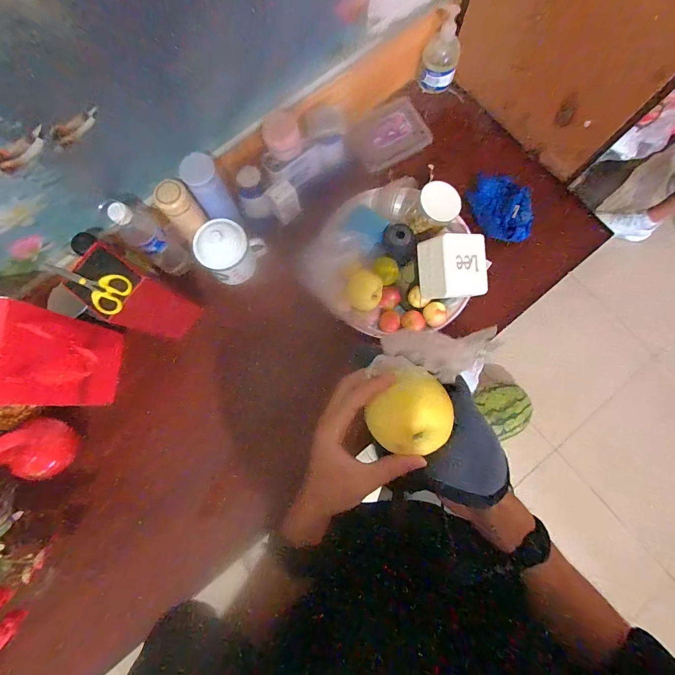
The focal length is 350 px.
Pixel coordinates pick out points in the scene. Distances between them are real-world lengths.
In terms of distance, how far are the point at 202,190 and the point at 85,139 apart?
18.5cm

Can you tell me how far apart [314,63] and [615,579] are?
2.107 meters

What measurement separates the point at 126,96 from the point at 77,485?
70.7cm

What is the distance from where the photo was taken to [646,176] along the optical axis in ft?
5.430

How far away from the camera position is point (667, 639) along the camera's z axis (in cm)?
132.9

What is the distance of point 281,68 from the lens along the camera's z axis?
0.610m

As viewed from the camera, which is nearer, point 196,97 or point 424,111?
point 196,97

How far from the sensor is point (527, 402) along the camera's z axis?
129.8cm

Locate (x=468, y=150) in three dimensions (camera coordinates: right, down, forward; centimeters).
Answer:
(32.6, -46.6, 88.1)

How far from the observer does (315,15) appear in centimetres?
57.1

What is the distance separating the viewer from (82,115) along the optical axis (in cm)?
44.9

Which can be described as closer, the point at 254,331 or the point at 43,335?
the point at 43,335

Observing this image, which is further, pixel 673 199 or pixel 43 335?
pixel 673 199

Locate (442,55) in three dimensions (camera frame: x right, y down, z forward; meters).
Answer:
(0.234, -0.628, 0.787)

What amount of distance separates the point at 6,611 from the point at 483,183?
3.591 ft

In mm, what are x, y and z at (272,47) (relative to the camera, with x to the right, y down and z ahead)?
(-104, -463, 564)

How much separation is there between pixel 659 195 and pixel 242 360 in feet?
6.550

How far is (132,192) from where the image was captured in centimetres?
60.5

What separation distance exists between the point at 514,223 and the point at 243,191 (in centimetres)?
56.3

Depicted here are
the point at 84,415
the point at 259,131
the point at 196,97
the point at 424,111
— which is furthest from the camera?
the point at 424,111

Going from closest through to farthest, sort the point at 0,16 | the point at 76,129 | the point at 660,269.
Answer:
the point at 0,16 → the point at 76,129 → the point at 660,269

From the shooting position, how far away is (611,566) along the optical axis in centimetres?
149.1

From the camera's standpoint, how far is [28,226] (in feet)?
1.763
